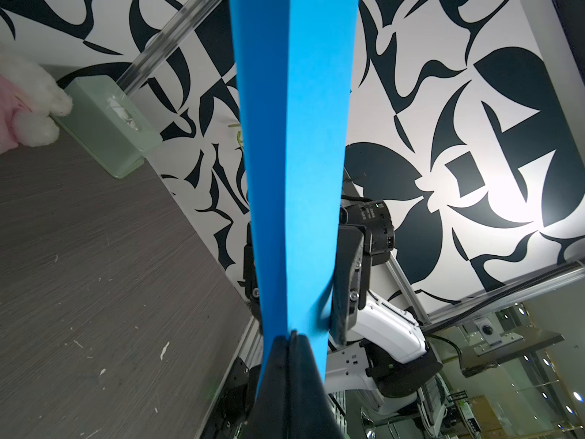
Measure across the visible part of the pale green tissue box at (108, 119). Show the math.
Real span: about 15.2 cm
Edge pixels: (82, 146), (129, 99)
Apparent span = sqrt((129 - 82)^2 + (146 - 99)^2) = 66 px
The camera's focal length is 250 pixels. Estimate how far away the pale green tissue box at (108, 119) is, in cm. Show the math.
Distance from the camera = focal length * real span / apparent span = 250 * 15.2 / 66 = 57.6 cm
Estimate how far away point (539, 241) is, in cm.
63.1
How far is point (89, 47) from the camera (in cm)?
55.6
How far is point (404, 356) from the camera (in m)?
0.38
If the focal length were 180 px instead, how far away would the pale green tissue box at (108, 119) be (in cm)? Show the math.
Distance from the camera = focal length * real span / apparent span = 180 * 15.2 / 66 = 41.5 cm
